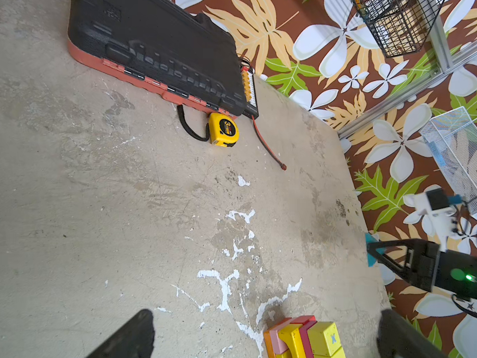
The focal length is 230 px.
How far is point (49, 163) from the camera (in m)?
0.245
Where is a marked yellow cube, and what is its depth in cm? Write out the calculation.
Pixel: (323, 333)
Edge pixels: (310, 342), (338, 335)
Apparent span = √((338 − 310)² + (342 − 335)²) = 29 px
Actual span ≈ 4.0 cm
Depth = focal length × actual span ÷ apparent span = 230 × 4.0 ÷ 29 = 31.7 cm
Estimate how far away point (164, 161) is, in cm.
34.1
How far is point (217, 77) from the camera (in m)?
0.404
